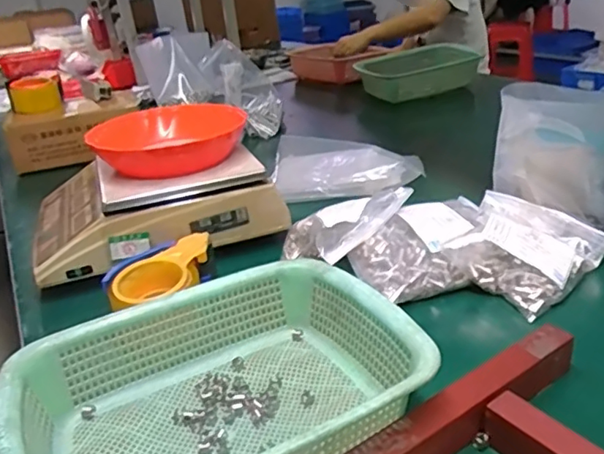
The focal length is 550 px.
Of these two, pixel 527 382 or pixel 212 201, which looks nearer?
pixel 527 382

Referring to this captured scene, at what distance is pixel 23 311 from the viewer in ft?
2.189

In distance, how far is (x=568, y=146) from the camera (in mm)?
599

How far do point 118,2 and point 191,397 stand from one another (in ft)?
5.832

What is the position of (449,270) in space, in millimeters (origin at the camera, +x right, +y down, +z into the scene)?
(162, 48, 610)

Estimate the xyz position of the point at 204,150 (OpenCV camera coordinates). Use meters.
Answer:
(-0.125, -0.098, 0.709)

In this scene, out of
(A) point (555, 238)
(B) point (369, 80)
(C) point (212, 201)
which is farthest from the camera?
(B) point (369, 80)

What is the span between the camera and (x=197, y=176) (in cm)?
71.6

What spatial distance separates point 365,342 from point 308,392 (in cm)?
6.6

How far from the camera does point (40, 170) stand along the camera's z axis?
1.182 m

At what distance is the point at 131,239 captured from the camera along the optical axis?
2.225ft

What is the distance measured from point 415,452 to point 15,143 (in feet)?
3.369

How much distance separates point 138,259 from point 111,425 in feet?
0.729

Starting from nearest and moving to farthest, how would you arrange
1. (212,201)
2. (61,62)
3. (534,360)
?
(534,360) < (212,201) < (61,62)

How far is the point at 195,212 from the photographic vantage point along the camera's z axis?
0.697 m

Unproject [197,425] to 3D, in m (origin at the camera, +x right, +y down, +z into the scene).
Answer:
(-0.087, 0.165, 0.460)

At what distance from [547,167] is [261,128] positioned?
2.394 feet

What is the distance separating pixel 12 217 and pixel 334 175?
20.79 inches

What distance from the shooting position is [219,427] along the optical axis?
457 mm

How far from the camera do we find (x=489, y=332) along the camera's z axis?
594 millimetres

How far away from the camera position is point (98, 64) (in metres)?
2.049

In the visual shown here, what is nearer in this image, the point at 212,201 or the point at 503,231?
the point at 503,231

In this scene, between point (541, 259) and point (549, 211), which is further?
point (549, 211)
